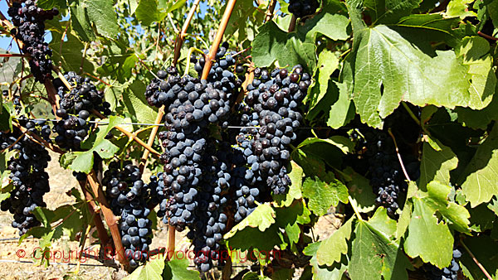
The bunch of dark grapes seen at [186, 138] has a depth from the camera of 51.9 cm.
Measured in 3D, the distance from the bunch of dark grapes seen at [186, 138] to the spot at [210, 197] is 8.6 cm.
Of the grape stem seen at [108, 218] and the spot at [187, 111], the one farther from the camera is the grape stem seen at [108, 218].
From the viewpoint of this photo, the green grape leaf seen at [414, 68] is 52.7 cm away.
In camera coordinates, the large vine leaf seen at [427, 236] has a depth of 54.3 cm.
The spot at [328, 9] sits 54.2 cm from the camera.
